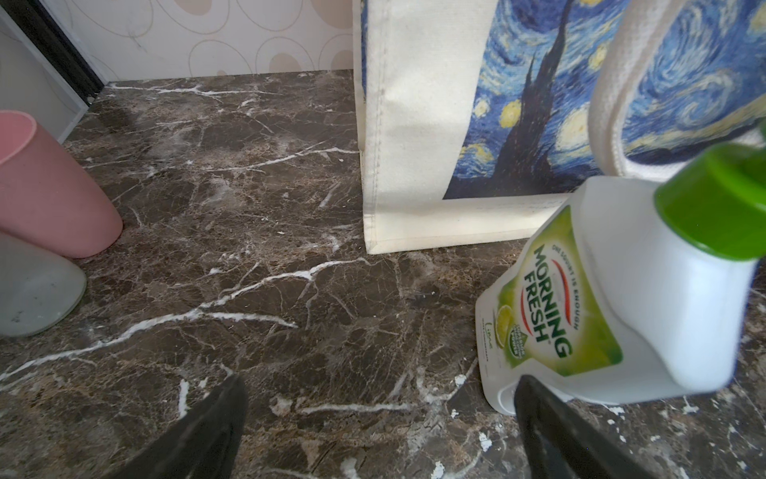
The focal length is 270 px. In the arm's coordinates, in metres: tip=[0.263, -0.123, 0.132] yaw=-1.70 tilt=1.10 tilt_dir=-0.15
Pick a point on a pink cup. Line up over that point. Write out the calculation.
Pink cup: pixel (76, 228)
Spot straight below the gripper: (372, 419)
Error right in the picture ≈ -0.263 m
Error up in the picture ≈ 0.132 m
Picture right, in the arm's axes = (cos(yaw), sin(yaw)) = (cos(-1.70), sin(-1.70)) = (-0.129, -0.992)
Picture up, in the arm's axes = (-sin(yaw), cos(yaw)) = (0.992, -0.129)
Move = error right · picture right + error up · picture up = -0.263 · (-0.129, -0.992) + 0.132 · (0.992, -0.129) = (0.165, 0.244) m
Goal = tip + move = (0.263, -0.123) + (0.165, 0.244) = (0.428, 0.121) m
Length of the move = √(0.165² + 0.244²) = 0.295 m
Lined up already (within 0.02 m)? 0.295 ≥ 0.02, so no
